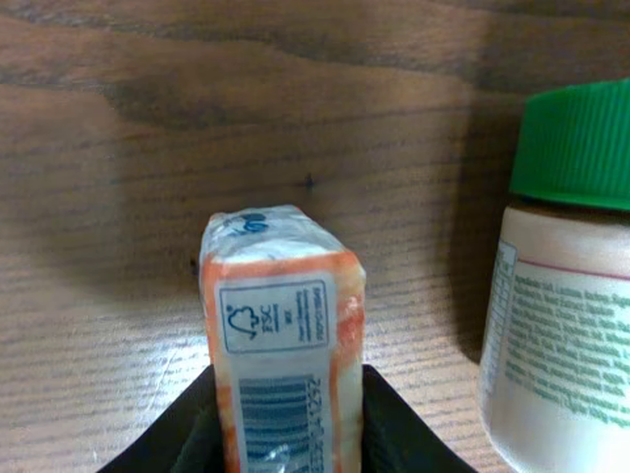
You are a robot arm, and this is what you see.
Question: which way must the container seen at [589, 396] travel sideways to end up centred in the photo?
A. right
B. left
Answer: B

Question: Which direction, right or left, gets the container seen at [589, 396] over to the barcode?
A. right
B. left
Answer: B

